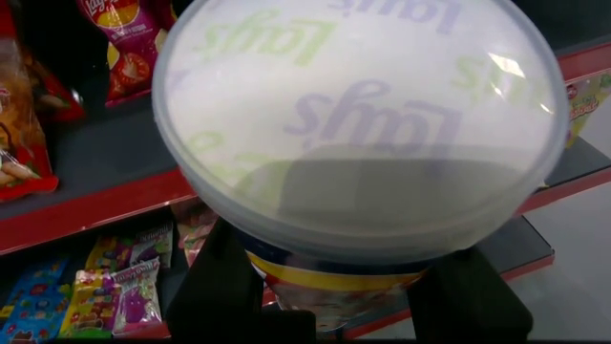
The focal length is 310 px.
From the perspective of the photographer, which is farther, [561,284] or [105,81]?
[561,284]

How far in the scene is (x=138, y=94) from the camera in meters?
0.478

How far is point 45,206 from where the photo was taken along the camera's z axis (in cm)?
35.5

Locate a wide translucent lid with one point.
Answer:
(363, 124)

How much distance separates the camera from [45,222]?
0.359 meters

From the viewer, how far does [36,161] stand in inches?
14.68

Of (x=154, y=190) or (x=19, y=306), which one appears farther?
(x=19, y=306)

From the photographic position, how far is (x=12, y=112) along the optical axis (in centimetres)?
38.1

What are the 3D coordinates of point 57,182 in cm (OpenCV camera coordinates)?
(-30.1, 0.5, 36.7)

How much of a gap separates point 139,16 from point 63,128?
0.665 ft

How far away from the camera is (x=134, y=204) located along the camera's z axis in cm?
36.3

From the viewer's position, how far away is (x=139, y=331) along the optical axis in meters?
0.642

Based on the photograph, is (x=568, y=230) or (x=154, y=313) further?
(x=568, y=230)

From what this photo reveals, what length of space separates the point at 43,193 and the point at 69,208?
0.042m

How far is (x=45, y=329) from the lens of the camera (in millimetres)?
718

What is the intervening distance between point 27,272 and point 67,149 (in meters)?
0.624

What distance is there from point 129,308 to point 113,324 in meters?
0.053

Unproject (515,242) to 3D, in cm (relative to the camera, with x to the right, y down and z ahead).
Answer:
(75.4, 23.0, 111.6)
